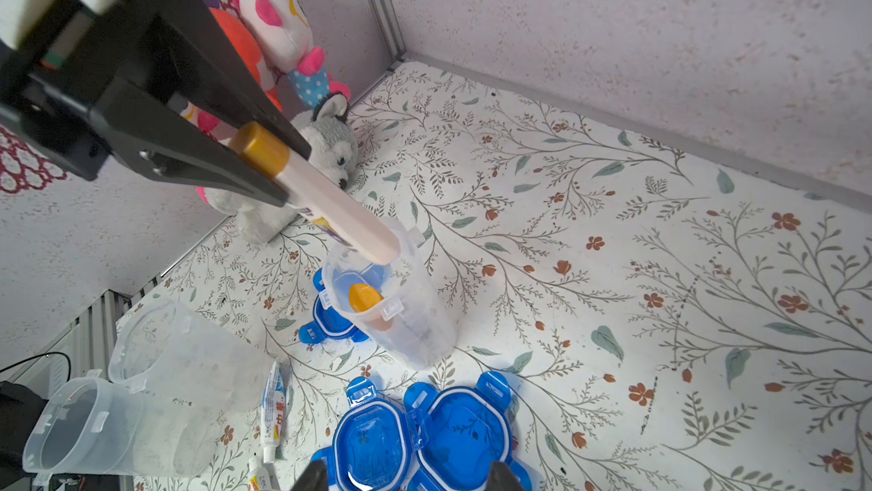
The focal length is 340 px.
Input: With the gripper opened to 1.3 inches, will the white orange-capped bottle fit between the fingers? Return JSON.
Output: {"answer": true}
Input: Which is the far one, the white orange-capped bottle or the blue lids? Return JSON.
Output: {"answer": "blue lids"}
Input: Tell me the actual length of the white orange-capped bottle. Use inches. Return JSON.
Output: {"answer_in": 4.2}
